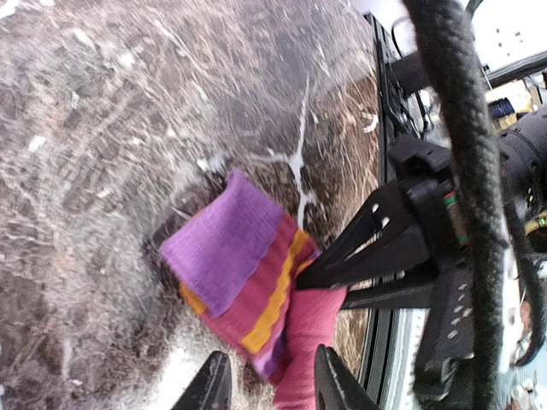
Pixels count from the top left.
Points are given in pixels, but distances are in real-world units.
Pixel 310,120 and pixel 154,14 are 14.7 centimetres apart.
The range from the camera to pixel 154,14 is 15.6 centimetres.
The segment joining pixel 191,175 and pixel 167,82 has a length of 5.8 centimetres.
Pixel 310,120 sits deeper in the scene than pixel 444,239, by 12.2 centimetres.
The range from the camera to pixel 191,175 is 15.1 centimetres.
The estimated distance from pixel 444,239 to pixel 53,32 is 22.1 centimetres.
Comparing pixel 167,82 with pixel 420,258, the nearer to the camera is pixel 420,258.
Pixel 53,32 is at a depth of 11.0 centimetres.
